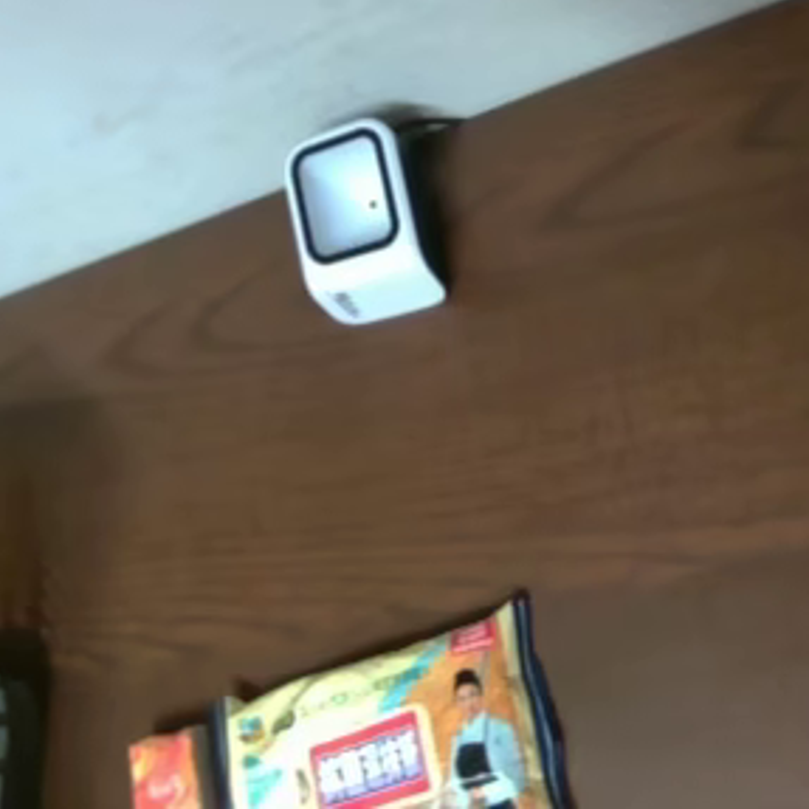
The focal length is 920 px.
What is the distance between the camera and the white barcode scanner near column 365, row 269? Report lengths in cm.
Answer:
about 62.0 cm
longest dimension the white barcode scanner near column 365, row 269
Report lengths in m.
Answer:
about 0.137 m
